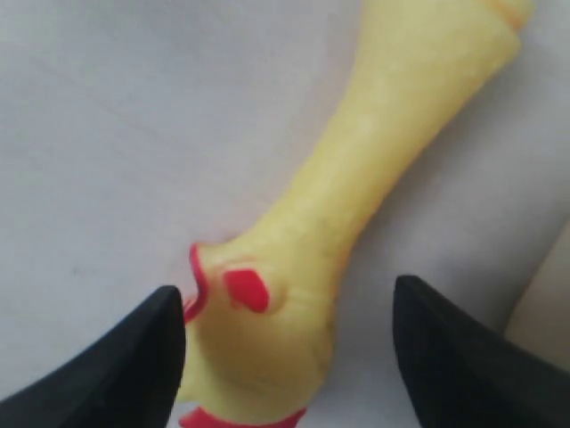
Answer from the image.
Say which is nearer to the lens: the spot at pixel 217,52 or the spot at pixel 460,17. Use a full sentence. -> Of the spot at pixel 217,52 and the spot at pixel 460,17, the camera is closer to the spot at pixel 460,17.
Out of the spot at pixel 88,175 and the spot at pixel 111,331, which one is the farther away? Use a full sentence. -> Of the spot at pixel 88,175 and the spot at pixel 111,331, the one farther from the camera is the spot at pixel 88,175.
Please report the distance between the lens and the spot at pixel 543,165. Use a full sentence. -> The z-distance from the camera to the spot at pixel 543,165 is 0.158 m.
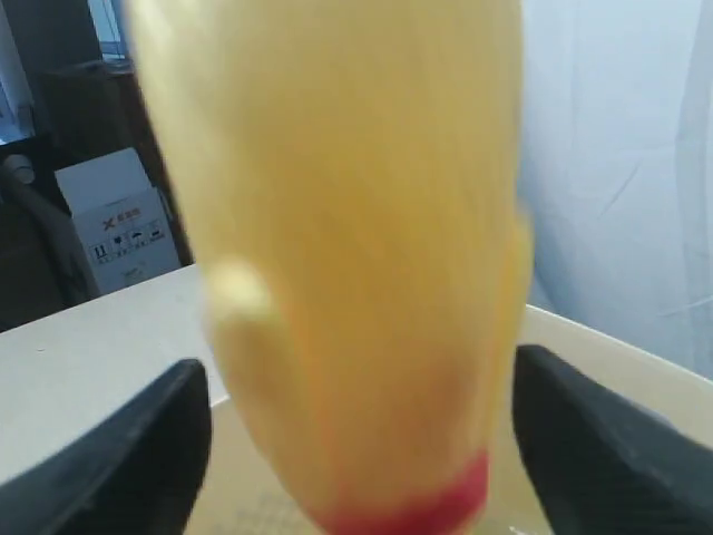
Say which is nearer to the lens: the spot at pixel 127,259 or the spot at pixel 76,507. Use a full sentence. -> Of the spot at pixel 127,259 and the spot at pixel 76,507, the camera is closer to the spot at pixel 76,507.
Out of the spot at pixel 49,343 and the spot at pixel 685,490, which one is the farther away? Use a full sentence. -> Of the spot at pixel 49,343 and the spot at pixel 685,490, the one farther from the camera is the spot at pixel 49,343.
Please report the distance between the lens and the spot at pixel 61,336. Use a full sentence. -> The z-distance from the camera to the spot at pixel 61,336 is 0.631 m.
